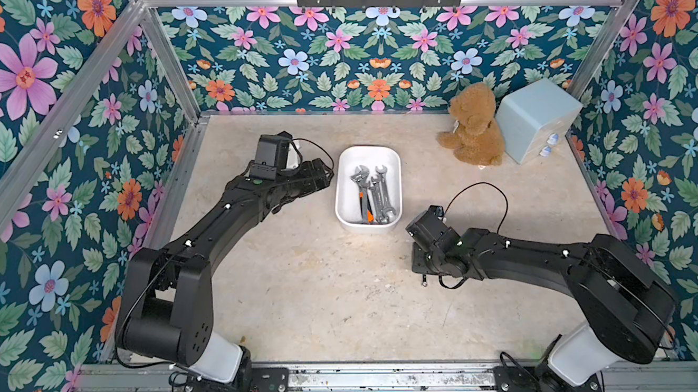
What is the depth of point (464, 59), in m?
1.12
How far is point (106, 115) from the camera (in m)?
0.87
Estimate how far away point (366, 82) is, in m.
1.18
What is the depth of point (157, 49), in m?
1.05
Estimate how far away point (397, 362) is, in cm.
79.4
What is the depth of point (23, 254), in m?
0.66
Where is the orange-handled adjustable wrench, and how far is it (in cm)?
(360, 175), 106.1 cm
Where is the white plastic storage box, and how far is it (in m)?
(347, 190), 1.043 m
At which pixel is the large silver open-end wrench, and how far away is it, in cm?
(387, 212), 98.6 cm
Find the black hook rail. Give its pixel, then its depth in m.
(362, 0), 0.940 m
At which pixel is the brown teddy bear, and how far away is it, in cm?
(476, 138), 103.7 cm
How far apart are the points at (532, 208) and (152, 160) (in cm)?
103.0
